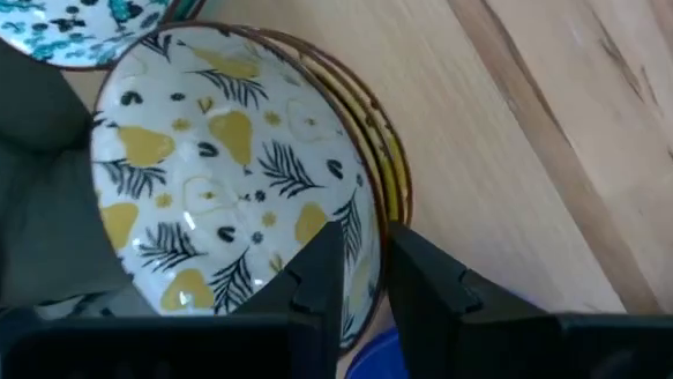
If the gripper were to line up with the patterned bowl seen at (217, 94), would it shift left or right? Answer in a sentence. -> The side of the gripper that the patterned bowl seen at (217, 94) is on is the left.
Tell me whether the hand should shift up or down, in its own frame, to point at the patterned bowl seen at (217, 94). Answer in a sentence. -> In the gripper's own frame, the vertical direction toward the patterned bowl seen at (217, 94) is up.
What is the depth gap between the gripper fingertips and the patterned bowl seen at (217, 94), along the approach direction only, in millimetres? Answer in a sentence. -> Moving straight along its axis, the tool tip reaches the level of the patterned bowl seen at (217, 94) after 31 millimeters.
